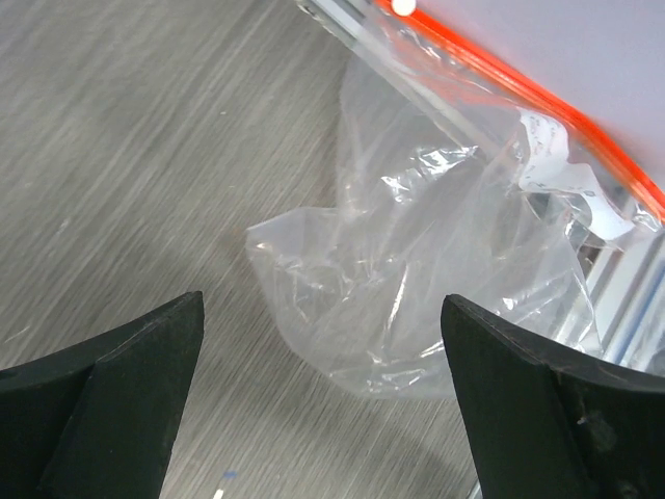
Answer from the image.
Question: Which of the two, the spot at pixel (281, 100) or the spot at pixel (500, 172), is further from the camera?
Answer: spot at pixel (500, 172)

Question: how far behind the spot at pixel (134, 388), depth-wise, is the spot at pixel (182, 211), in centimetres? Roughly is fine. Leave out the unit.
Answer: 13

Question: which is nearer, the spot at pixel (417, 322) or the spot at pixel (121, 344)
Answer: spot at pixel (121, 344)

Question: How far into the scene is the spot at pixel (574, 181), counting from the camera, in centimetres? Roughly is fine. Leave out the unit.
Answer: 30

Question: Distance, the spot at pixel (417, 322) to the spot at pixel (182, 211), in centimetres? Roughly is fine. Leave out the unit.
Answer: 16

